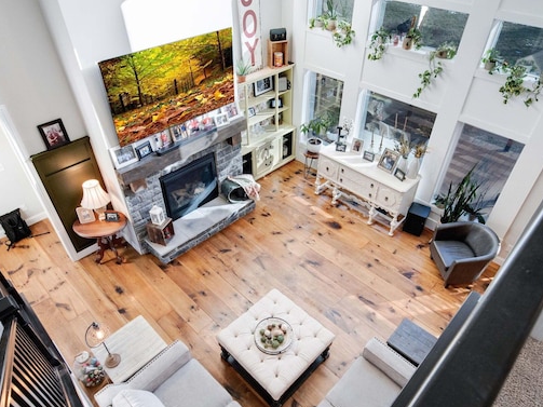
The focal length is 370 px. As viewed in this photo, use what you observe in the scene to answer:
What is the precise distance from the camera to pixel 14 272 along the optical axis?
4803mm

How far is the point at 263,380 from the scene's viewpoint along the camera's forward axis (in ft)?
10.7

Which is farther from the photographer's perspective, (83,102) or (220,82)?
(220,82)

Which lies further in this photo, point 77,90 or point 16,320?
point 77,90

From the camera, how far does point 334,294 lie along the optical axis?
14.8ft

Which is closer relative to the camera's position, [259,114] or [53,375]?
[53,375]

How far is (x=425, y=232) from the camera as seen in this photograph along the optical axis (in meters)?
5.35

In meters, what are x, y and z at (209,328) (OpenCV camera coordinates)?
(-0.69, 1.41, 4.14)

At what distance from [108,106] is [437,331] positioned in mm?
4334

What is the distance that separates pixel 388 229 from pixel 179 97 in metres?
3.39

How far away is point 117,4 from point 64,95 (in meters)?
1.16

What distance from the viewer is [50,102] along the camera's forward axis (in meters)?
3.97

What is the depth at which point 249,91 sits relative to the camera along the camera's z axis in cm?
585

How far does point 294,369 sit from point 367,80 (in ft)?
12.6

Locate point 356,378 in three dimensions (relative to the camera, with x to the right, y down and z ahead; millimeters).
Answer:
(750, 1537, 3212)

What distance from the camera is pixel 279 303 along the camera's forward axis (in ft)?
12.8

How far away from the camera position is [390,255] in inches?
198

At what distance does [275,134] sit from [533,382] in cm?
492

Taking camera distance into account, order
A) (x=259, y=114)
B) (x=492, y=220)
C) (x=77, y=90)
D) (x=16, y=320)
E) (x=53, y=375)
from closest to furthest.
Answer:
(x=16, y=320)
(x=53, y=375)
(x=77, y=90)
(x=492, y=220)
(x=259, y=114)

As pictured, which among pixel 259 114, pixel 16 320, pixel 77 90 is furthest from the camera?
pixel 259 114

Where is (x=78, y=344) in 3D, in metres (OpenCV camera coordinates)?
(-2.10, 1.54, 4.00)

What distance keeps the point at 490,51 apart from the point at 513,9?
405 mm

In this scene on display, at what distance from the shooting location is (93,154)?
14.8 feet
